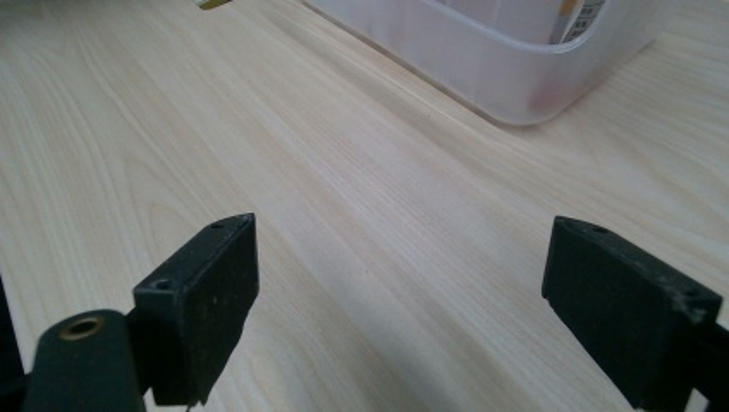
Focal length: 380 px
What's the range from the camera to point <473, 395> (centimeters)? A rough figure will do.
~12 cm

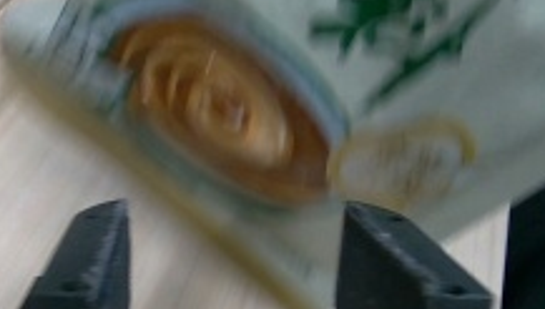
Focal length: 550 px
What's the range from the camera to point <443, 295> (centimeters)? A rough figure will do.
~8 cm

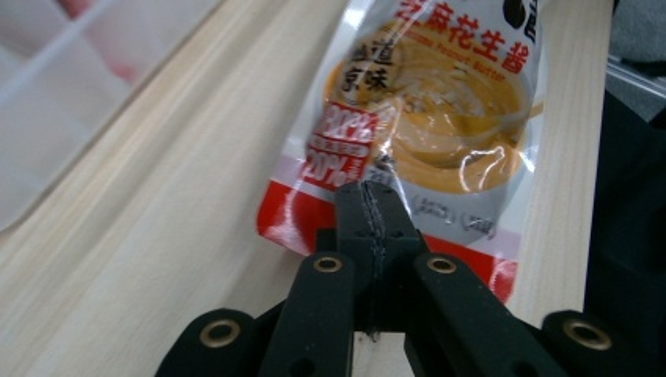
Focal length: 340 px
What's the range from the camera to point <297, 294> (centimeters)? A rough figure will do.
~6 cm

